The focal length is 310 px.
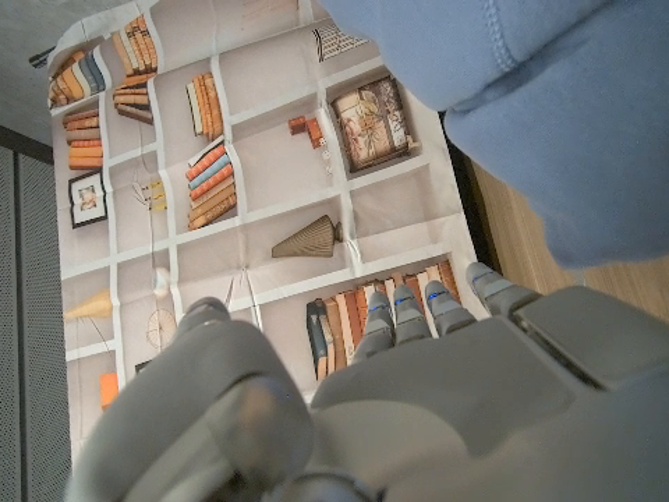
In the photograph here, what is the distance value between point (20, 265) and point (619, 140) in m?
1.723

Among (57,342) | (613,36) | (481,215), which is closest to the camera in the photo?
(613,36)

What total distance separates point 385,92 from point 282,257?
1.054ft

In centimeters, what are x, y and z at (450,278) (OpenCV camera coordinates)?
(18.5, 4.0, 47.3)

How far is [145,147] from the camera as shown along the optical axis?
0.699 meters

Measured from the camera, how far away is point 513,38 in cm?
10.5

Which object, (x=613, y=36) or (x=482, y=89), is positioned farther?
(x=482, y=89)

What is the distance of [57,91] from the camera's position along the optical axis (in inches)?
31.61

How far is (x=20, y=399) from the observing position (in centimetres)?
113.8

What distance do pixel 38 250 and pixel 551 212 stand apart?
174.1 cm

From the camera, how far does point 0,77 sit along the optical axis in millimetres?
1155

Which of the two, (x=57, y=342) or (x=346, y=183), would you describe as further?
(x=57, y=342)

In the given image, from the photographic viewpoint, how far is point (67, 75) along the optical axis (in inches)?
31.28

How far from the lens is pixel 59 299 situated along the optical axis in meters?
1.330

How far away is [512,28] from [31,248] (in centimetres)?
173.1

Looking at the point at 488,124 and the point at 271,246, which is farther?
the point at 271,246

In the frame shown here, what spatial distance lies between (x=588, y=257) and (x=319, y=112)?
0.527m

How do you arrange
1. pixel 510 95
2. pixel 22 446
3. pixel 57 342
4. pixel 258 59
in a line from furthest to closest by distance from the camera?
pixel 57 342 > pixel 22 446 > pixel 258 59 > pixel 510 95

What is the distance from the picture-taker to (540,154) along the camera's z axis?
12.0cm

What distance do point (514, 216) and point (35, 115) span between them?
174.4cm

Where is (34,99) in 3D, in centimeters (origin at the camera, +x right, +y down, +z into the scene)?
(-110.1, -51.0, 126.3)

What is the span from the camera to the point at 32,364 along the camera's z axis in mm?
1195

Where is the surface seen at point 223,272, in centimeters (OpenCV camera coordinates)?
(-20.4, 3.8, 59.4)
